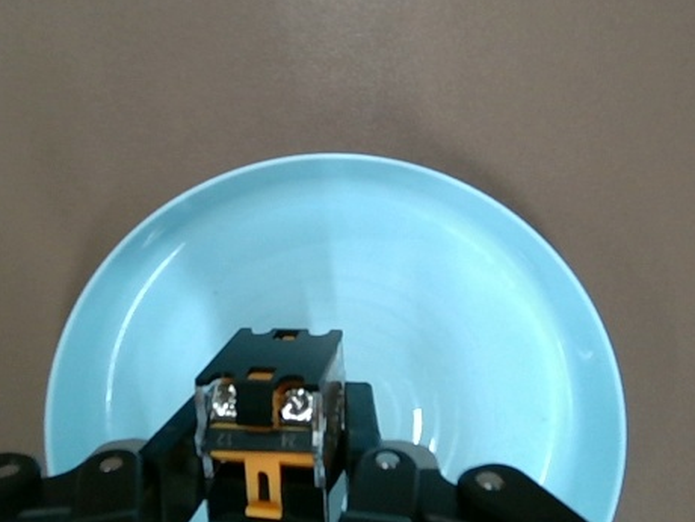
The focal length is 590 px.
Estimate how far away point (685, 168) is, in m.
0.197
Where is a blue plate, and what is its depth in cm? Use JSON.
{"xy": [475, 336], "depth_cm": 19.8}
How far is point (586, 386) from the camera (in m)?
0.191
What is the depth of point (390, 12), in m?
0.194
